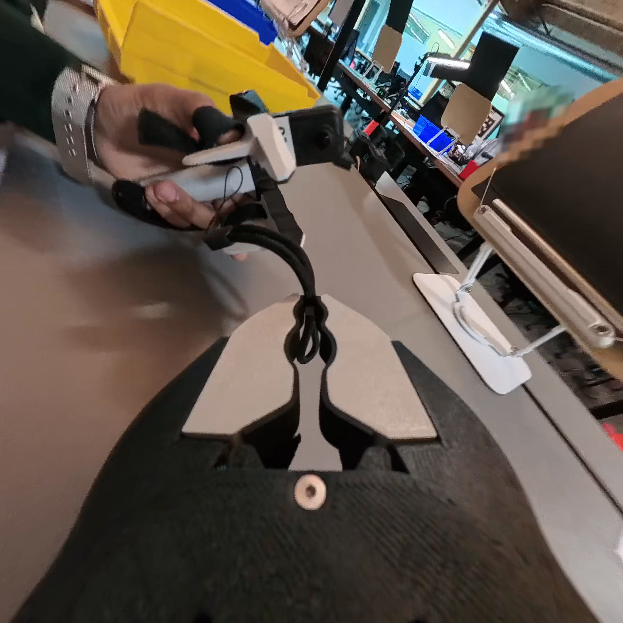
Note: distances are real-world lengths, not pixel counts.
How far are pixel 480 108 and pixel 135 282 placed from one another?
2.155 metres

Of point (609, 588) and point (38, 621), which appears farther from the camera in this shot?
point (609, 588)

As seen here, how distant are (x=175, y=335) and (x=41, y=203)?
0.152m

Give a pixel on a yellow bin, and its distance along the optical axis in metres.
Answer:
(209, 50), 0.345 metres

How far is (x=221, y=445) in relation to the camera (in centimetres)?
6.2

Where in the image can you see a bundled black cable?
[301, 266]

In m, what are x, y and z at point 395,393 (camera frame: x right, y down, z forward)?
(0.024, 0.024, 0.076)

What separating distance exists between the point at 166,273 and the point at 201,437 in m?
0.199

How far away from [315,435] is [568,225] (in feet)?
1.199

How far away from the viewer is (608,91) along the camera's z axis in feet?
1.047

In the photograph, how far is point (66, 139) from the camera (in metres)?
0.201

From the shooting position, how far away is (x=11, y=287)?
16.6 cm

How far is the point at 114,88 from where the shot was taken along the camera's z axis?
0.197 m

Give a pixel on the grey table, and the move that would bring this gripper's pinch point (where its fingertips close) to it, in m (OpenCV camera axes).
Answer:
[354,219], offset (0.079, -0.164, 0.338)

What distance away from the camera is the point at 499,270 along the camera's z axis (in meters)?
2.141

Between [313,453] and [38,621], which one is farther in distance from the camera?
[313,453]

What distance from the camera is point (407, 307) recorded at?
388 millimetres

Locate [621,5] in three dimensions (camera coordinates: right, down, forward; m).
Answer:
(4.835, -4.774, 4.072)

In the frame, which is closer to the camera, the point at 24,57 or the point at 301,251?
the point at 301,251

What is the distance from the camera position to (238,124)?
0.551ft
